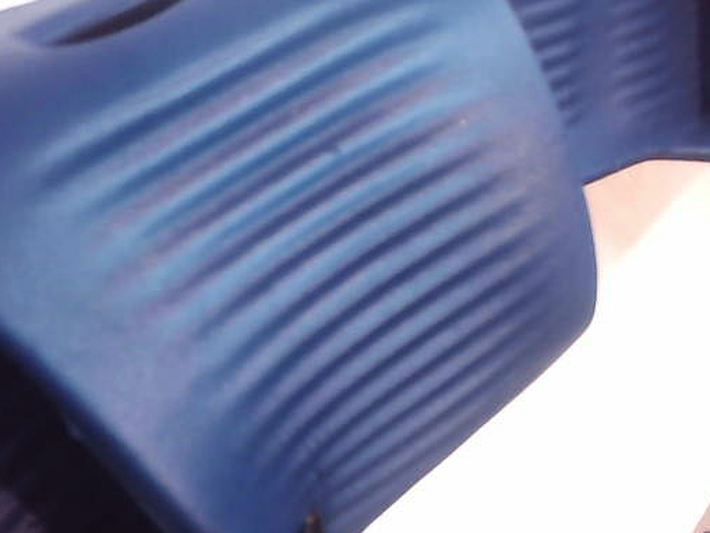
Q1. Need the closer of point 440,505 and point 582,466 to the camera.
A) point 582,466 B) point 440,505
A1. B

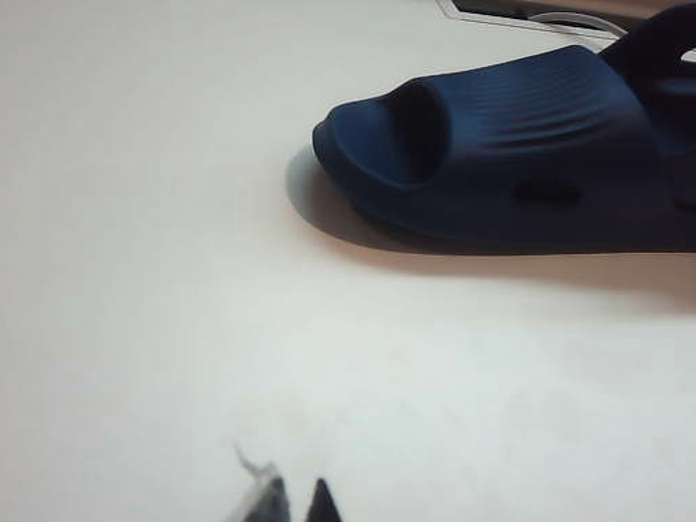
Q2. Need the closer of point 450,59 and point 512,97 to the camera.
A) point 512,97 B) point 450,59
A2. A

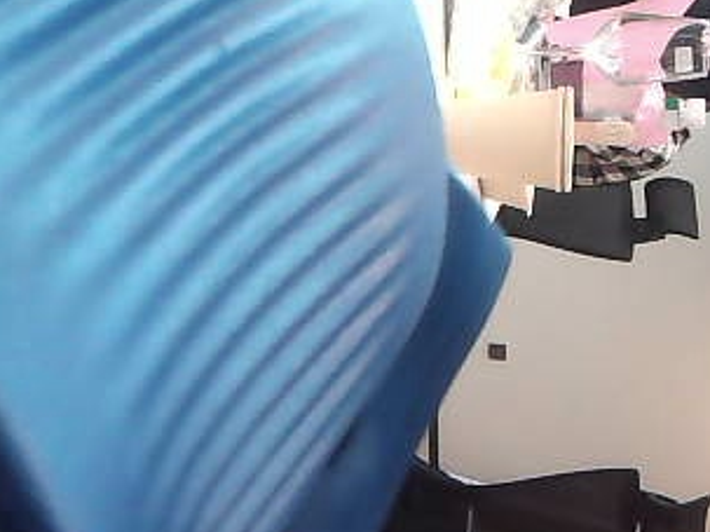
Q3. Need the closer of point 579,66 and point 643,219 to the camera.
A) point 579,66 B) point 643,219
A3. A

